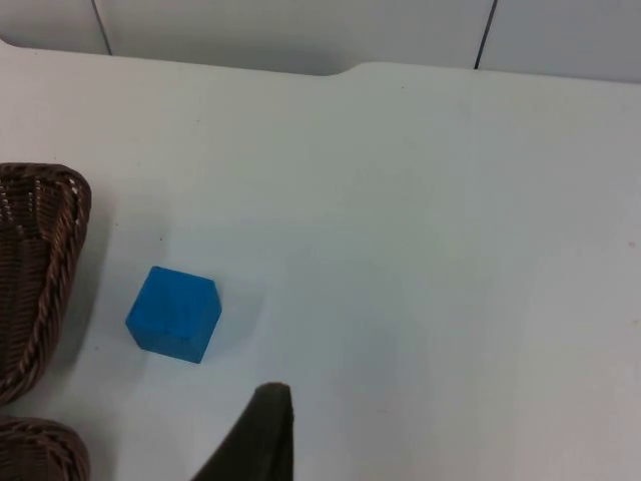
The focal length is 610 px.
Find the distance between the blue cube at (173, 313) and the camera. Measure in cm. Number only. 43.4
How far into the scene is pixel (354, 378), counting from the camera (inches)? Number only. 18.2
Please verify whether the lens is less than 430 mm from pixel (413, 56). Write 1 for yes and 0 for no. 0
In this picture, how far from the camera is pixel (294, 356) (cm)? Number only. 47.0
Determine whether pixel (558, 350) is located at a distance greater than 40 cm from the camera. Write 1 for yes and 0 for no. 1
